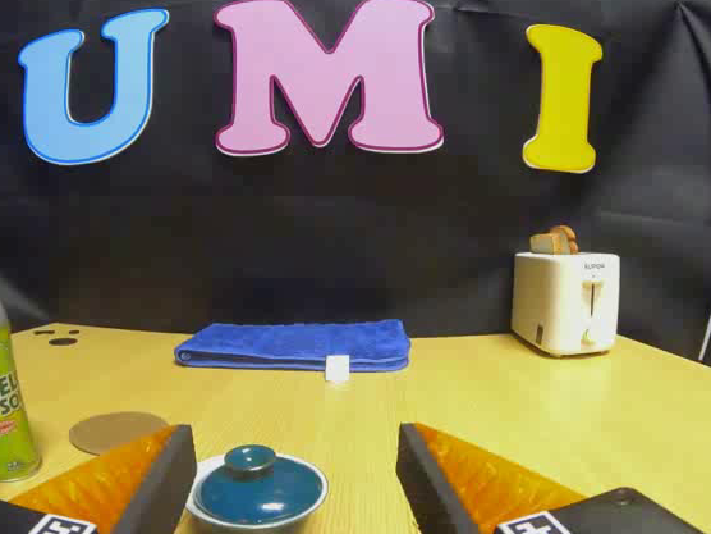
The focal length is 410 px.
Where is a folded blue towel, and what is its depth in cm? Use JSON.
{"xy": [294, 346], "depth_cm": 63.9}
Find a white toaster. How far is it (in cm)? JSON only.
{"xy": [565, 301], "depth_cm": 50.6}
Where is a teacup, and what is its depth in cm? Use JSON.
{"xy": [257, 497], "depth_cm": 16.3}
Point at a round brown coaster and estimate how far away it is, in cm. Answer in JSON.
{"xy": [118, 430], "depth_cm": 34.6}
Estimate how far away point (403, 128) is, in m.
0.638
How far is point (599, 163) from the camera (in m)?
0.596
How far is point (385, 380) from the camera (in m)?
0.520
